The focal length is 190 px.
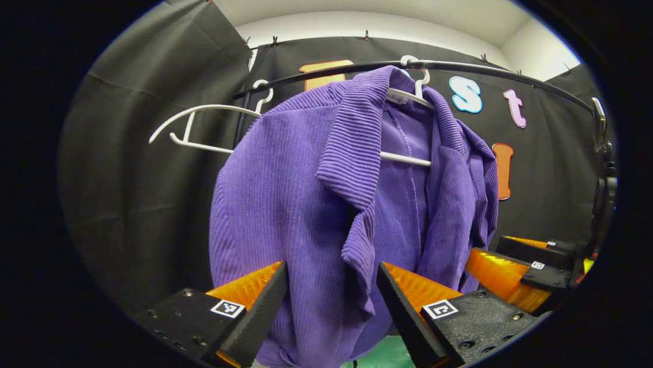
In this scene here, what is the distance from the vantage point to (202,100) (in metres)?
0.522

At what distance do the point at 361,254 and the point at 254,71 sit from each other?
112.0cm

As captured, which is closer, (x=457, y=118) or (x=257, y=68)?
(x=457, y=118)

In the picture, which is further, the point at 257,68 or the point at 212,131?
the point at 257,68

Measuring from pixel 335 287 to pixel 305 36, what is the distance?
1.327 metres

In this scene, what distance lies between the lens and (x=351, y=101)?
0.455 ft

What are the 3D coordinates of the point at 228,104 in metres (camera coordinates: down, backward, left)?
(-0.390, -0.679, 0.439)

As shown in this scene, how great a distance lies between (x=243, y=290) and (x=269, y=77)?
102.4cm

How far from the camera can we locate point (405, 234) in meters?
0.231

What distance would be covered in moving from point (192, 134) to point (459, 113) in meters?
1.069

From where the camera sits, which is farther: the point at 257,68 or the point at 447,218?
the point at 257,68

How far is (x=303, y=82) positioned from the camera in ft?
2.545

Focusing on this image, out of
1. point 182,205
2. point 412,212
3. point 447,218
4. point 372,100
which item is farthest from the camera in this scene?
point 182,205

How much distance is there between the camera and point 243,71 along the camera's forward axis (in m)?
0.764

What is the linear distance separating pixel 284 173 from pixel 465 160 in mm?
235

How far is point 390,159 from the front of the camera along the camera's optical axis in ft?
0.683

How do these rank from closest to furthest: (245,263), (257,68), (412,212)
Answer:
(245,263) < (412,212) < (257,68)

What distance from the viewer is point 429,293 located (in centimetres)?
7.7

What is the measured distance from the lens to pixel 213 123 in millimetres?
598

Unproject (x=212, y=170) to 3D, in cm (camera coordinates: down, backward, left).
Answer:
(-5.4, -61.8, 43.6)

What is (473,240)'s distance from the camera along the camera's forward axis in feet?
0.725

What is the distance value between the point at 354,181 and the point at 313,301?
0.108 meters

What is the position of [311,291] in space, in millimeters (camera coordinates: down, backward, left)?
(91, -118, 12)
